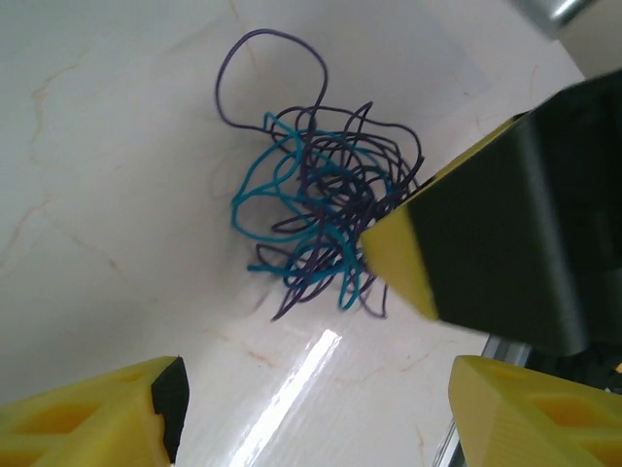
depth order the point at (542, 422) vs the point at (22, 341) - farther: The point at (22, 341).
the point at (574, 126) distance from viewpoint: 8 centimeters.
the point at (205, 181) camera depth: 18 centimeters.
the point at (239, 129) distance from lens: 20 centimeters.
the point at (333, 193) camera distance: 20 centimeters.
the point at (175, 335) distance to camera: 16 centimeters.
